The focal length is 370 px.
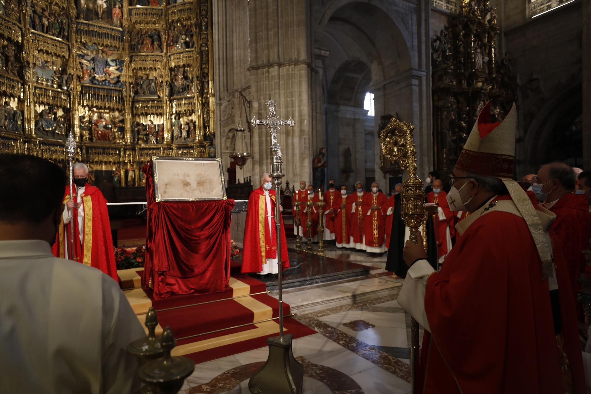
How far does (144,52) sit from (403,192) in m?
17.6

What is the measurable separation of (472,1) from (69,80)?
17.7 meters

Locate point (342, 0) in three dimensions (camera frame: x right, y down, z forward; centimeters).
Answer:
(174, -726, 1376)

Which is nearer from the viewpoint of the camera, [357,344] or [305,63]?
[357,344]

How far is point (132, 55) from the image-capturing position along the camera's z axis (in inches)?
669

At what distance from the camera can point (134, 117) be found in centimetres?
1688

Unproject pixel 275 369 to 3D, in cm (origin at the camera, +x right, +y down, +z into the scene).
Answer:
(-15, 129, 278)

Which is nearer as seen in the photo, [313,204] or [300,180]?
[313,204]

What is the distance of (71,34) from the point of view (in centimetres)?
1583

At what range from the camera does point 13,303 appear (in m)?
0.90

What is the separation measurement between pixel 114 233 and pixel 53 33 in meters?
12.5

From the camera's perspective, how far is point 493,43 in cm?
1681

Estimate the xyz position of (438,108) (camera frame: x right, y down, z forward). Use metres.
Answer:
(6.06, -3.73, 15.80)

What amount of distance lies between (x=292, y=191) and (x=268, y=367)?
935 centimetres

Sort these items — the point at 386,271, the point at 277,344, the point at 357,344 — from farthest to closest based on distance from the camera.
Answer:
the point at 386,271
the point at 357,344
the point at 277,344

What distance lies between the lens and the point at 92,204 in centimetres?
495

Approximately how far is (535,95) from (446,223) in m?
13.2

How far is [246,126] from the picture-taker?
539 inches

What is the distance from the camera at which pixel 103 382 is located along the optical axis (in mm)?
1012

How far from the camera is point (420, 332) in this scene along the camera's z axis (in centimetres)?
445

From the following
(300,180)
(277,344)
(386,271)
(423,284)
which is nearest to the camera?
(423,284)

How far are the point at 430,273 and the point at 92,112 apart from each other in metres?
17.6

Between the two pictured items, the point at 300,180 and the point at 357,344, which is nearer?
the point at 357,344
